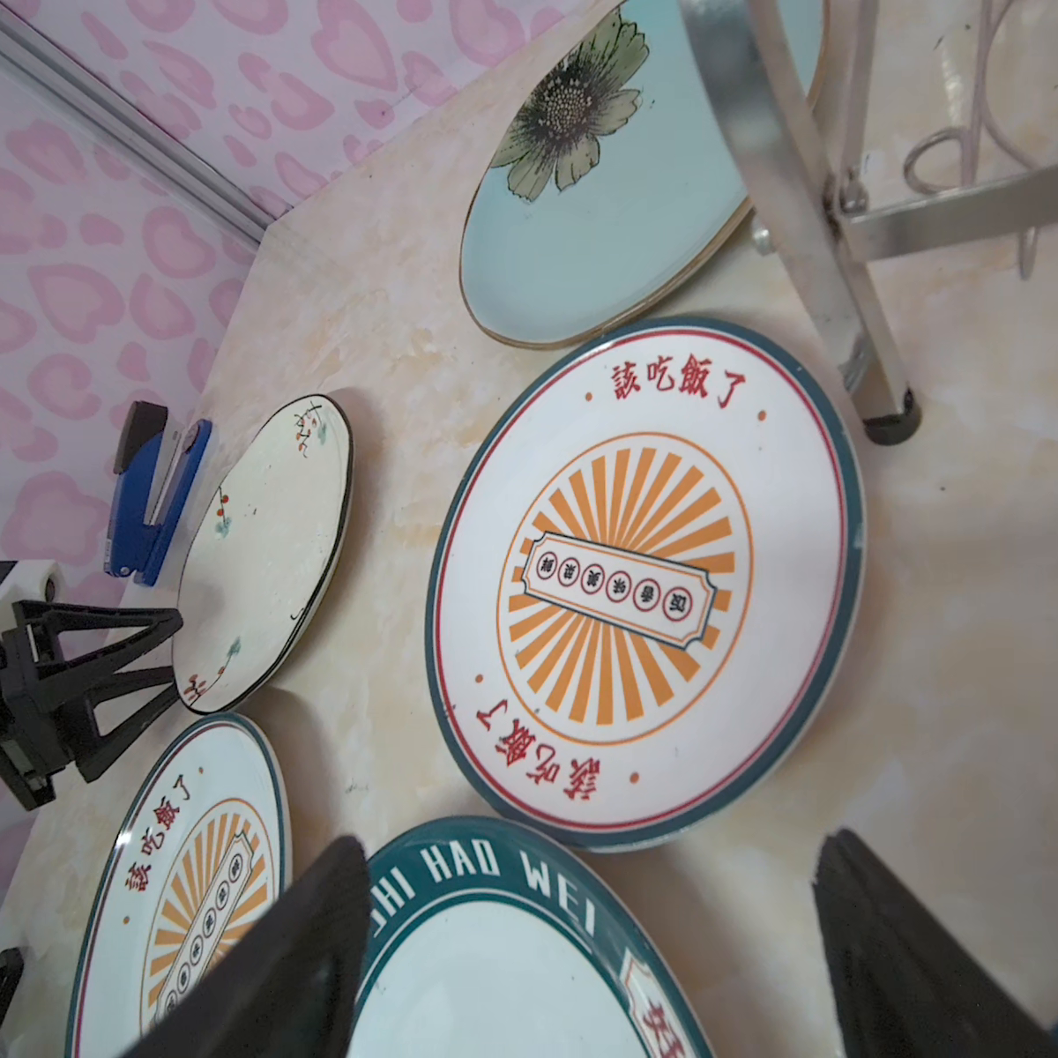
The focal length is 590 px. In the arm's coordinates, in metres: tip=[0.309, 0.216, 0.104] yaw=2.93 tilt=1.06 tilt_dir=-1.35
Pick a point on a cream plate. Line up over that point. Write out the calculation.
Cream plate: pixel (270, 531)
Spot straight below the gripper: (786, 855)
Gap right in the picture: about -0.335 m
Gap up in the picture: about 0.186 m
Picture right, in the arm's axes = (cos(yaw), sin(yaw)) = (cos(2.93), sin(2.93)) = (-0.978, 0.210)
Picture up, in the arm's axes = (-sin(yaw), cos(yaw)) = (-0.210, -0.978)
Move = gap right * picture right + gap up * picture up = -0.335 * (-0.978, 0.210) + 0.186 * (-0.210, -0.978) = (0.289, -0.252) m
New position = tip + move = (0.309, 0.216) + (0.289, -0.252) = (0.598, -0.036) m
Length of the move = sqrt(0.289^2 + (-0.252)^2) = 0.383 m
Lined up already (within 0.02 m)? 0.383 >= 0.02, so no
